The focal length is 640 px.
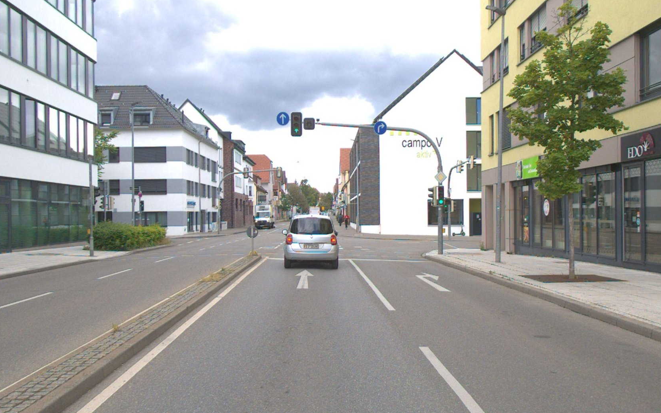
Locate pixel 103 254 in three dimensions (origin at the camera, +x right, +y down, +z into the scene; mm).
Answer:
(-10732, 2152, 30393)

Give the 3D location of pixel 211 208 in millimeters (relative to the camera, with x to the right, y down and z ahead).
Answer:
(-13122, 244, 70914)

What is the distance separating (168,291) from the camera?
42.7 feet

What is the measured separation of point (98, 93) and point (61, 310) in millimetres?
53662

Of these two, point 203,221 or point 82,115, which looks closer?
point 82,115

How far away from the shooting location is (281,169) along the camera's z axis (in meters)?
61.2

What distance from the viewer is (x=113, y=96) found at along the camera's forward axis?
201ft

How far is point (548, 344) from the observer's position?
7849 mm

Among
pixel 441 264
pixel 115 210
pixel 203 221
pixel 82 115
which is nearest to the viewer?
pixel 441 264

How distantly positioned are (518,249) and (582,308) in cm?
1827

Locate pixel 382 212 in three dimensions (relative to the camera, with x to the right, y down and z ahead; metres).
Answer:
(4.70, 0.56, 58.54)

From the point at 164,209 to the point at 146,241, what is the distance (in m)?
20.9

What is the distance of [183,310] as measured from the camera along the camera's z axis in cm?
958

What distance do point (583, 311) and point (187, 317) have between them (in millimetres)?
6434

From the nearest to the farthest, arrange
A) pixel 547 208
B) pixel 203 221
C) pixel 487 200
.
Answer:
1. pixel 547 208
2. pixel 487 200
3. pixel 203 221

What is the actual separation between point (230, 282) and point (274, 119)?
620 inches

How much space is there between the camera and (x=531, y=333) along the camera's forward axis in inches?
343

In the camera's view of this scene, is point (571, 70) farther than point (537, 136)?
No

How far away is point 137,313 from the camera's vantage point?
10122 millimetres

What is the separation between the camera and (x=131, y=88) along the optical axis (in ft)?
202

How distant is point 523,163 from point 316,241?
39.9ft

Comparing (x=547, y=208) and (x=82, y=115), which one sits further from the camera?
(x=82, y=115)

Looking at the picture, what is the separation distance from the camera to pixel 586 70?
14280 mm
